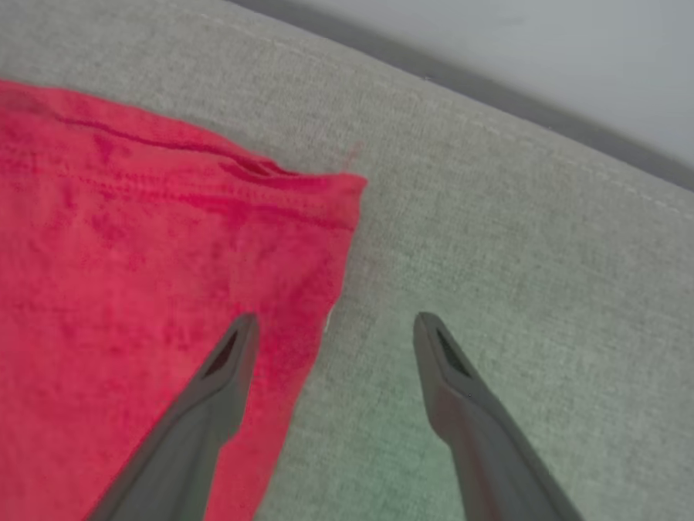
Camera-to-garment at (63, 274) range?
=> Roughly 12.9 centimeters from the viewpoint.
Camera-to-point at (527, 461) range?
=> Roughly 6.6 centimeters from the viewpoint.
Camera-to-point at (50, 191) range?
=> Roughly 13.2 centimeters from the viewpoint.
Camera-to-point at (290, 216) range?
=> Roughly 14.0 centimeters from the viewpoint.
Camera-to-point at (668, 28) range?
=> Roughly 20.4 centimeters from the viewpoint.
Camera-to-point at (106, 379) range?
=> Roughly 12.7 centimeters from the viewpoint.
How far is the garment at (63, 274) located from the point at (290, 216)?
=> Just about 8.3 centimeters.
